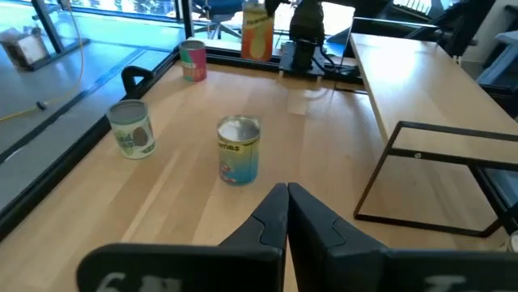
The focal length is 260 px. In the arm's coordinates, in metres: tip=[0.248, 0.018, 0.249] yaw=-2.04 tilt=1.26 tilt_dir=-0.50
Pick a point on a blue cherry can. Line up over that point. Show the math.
Blue cherry can: pixel (238, 126)
Going straight down, the gripper lands: below the image
Error right in the image ≈ -0.034 m
Error up in the image ≈ 0.263 m
Image right, in the arm's axes = (cos(yaw), sin(yaw)) = (cos(-2.04), sin(-2.04)) = (-0.452, -0.892)
Image up, in the arm's axes = (-sin(yaw), cos(yaw)) = (0.892, -0.452)
Move = error right · image right + error up · image up = -0.034 · (-0.452, -0.892) + 0.263 · (0.892, -0.452) = (0.250, -0.089) m
Target = tip + move = (0.248, 0.018) + (0.250, -0.089) = (0.498, -0.071) m
Length of the move = √(0.250² + (-0.089)²) = 0.265 m
Already lined up (within 0.02 m)? 0.265 ≥ 0.02, so no
